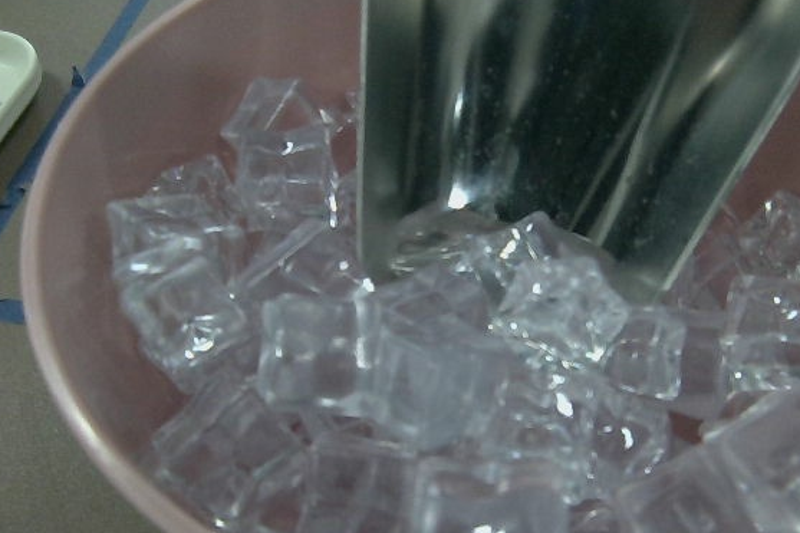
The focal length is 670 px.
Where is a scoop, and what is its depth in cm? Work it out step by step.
Location: (606, 107)
Edge pixels: (361, 141), (760, 141)
Size in pixels = 760 - 361 = 399 px
Physical size ≈ 10.1 cm
Distance = focal length × physical size / size in pixels = 670 × 10.1 / 399 = 17.0 cm
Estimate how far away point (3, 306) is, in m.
0.243
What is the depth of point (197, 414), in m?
0.146
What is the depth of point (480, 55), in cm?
18.3
